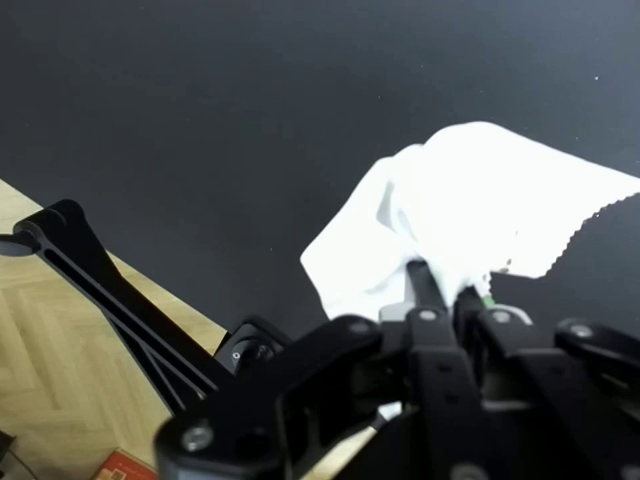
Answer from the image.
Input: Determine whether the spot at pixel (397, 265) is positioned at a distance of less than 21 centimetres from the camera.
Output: Yes.
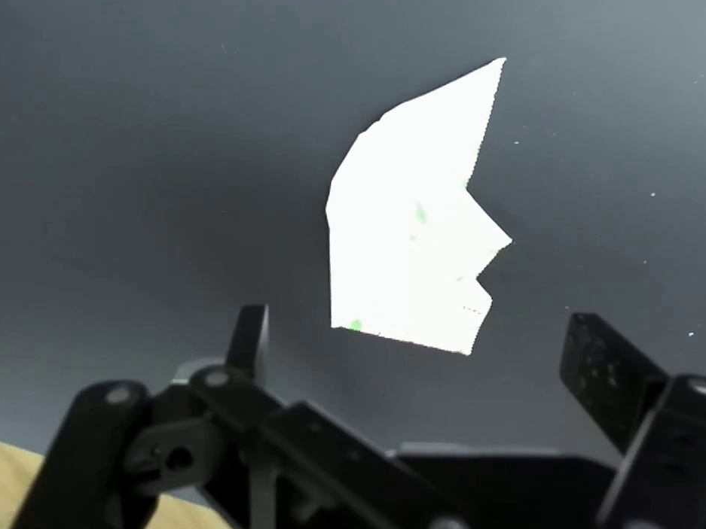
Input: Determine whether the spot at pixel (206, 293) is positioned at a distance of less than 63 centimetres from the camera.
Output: Yes.
